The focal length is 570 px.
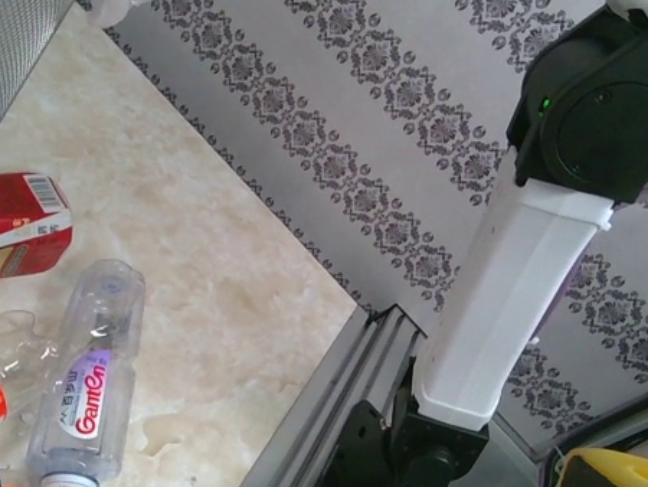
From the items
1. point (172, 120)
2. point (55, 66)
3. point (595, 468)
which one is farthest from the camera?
point (172, 120)

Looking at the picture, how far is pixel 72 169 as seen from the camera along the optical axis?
1.691 feet

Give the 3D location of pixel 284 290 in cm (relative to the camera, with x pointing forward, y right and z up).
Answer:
(63.0, -4.5, -5.2)

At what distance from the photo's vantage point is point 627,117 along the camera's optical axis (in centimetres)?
28.9

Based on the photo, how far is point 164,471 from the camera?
391mm

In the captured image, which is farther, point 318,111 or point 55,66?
point 318,111

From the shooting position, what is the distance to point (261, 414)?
49.1 cm

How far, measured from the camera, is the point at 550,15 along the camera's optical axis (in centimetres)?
61.9

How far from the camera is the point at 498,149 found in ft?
2.230

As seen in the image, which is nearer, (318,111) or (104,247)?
(104,247)

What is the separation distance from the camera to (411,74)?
684mm

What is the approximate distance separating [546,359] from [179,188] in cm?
50.7

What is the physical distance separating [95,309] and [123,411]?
3.18 inches

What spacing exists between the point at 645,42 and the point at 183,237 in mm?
421

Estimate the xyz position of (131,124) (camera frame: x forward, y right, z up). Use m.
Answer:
(0.626, -0.217, 0.134)

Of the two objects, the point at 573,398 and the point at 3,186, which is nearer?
the point at 3,186

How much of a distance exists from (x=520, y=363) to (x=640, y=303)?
0.521 feet

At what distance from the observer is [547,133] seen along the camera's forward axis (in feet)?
0.981

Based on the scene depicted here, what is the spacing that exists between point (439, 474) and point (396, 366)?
0.273 m

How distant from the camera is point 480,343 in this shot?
38.6 centimetres

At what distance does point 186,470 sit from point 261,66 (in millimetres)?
520

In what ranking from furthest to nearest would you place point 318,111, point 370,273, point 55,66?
point 370,273 > point 318,111 > point 55,66

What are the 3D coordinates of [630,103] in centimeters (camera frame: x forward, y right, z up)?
(28.5, 14.5, 6.7)
